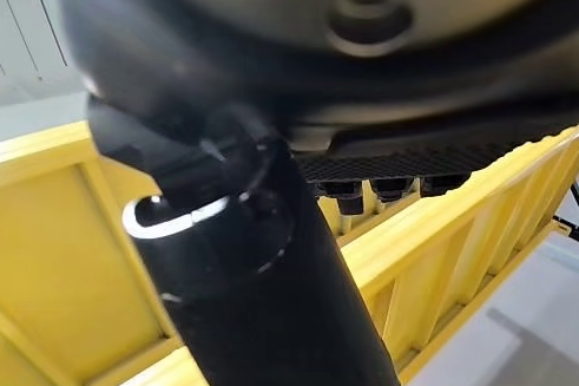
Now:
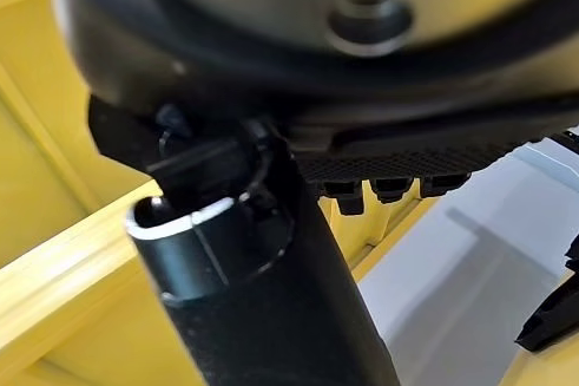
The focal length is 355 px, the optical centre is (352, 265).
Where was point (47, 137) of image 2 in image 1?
hidden
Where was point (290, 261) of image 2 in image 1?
on the gripper
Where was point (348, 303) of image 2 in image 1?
on the gripper
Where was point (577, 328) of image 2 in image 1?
out of view
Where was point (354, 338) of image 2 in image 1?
on the gripper
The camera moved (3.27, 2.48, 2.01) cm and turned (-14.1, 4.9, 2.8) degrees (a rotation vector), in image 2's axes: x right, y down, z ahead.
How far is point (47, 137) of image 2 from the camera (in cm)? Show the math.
Same point in image 1: hidden, so can't triangulate
Depth by eye ~ 40.0 cm
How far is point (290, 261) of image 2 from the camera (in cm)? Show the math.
Same point in image 1: it moves with the camera, so can't triangulate
Depth by eye ~ 5.4 cm
